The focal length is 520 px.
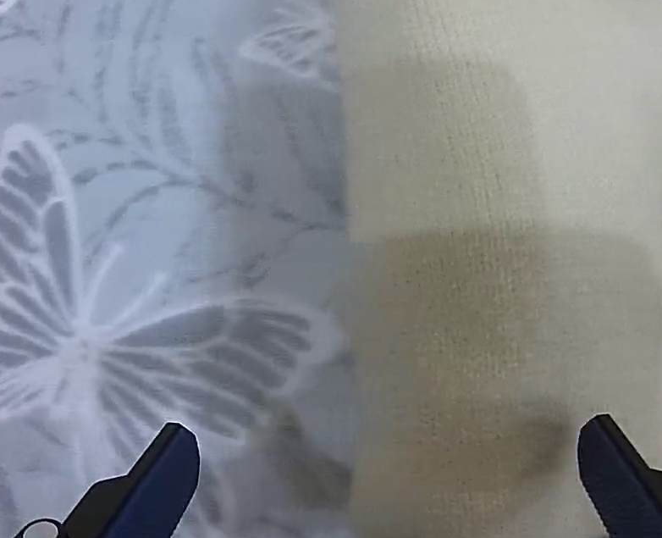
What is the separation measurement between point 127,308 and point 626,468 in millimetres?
153

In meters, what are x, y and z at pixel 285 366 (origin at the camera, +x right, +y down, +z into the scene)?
(-0.016, 0.033, 0.174)

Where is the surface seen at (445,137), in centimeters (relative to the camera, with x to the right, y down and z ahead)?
(2.8, -3.2, 12.2)

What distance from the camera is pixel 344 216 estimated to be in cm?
19.1

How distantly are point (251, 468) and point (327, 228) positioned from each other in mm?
88

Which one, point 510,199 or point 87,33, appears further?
point 87,33

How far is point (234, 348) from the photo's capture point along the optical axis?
0.172 m

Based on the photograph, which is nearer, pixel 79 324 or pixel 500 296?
pixel 500 296

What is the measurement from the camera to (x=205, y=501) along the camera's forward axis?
159mm

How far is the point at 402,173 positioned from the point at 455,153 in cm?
1.4

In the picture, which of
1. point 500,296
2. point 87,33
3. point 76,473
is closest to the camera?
point 500,296

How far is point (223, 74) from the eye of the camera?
194 millimetres

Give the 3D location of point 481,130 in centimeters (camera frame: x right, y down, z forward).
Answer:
(3.6, -3.4, 12.1)

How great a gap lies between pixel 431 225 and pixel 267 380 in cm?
8.3

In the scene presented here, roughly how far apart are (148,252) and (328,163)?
0.074 metres

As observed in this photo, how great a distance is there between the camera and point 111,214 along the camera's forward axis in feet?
0.566

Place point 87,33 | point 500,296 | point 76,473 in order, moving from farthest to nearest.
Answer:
point 87,33
point 76,473
point 500,296

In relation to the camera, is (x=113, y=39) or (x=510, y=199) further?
(x=113, y=39)

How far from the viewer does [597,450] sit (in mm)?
96

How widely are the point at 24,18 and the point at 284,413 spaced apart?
197 mm

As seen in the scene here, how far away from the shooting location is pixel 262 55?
20.0 centimetres

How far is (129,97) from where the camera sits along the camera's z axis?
0.600ft

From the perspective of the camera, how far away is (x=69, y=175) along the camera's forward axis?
17.2 centimetres
